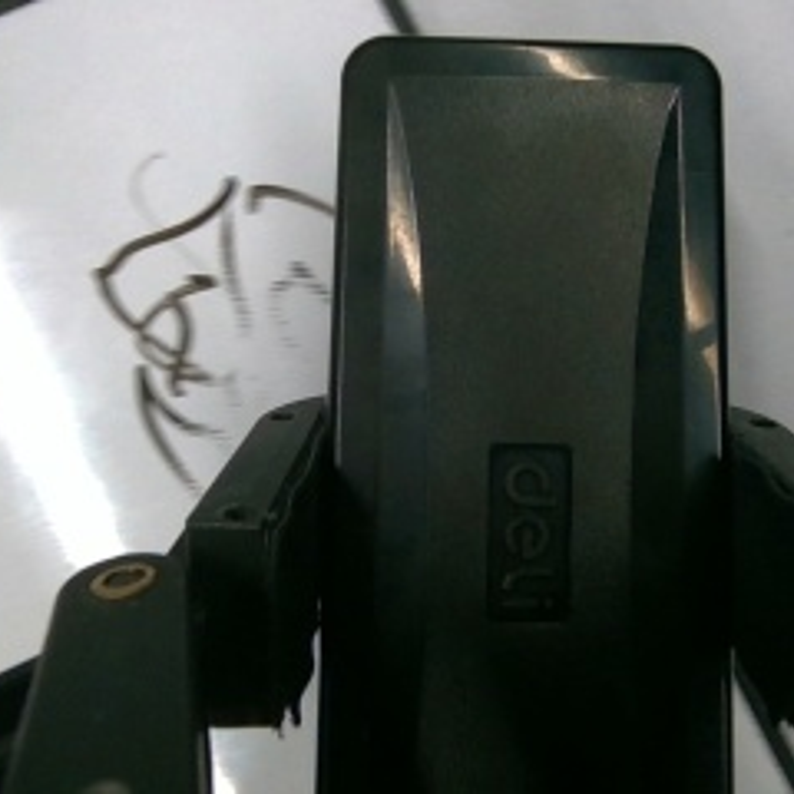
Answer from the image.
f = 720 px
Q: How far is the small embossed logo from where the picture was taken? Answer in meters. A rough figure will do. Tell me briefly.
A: Looking through the camera, the small embossed logo is about 0.08 m away.
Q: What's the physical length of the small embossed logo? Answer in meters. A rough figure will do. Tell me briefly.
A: The maximum extent of the small embossed logo is roughly 0.02 m.
